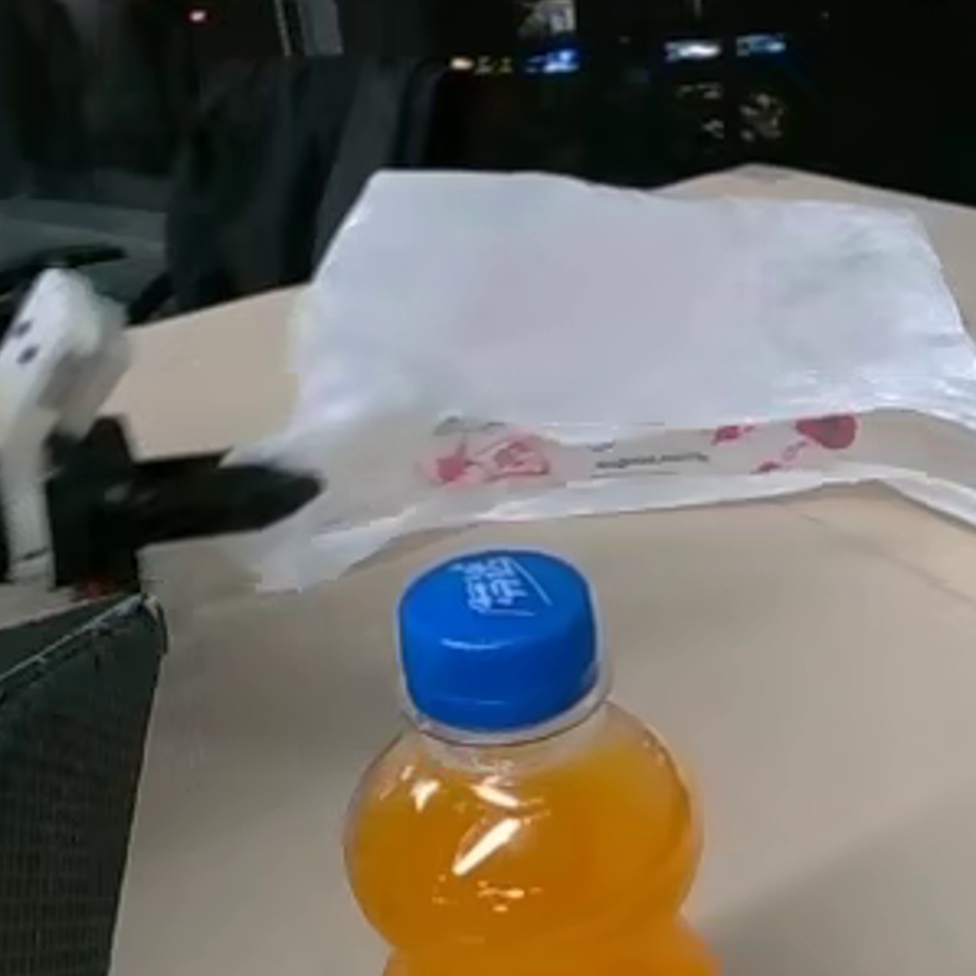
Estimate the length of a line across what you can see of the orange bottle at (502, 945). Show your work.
Actual size ≈ 4.8 cm
Opposite edges: (386, 961), (685, 921)
Size in the image = √((685 - 386)² + (961 - 921)²) = 302 px
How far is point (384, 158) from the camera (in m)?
1.013
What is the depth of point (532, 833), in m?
0.183
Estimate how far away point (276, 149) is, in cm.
105.4
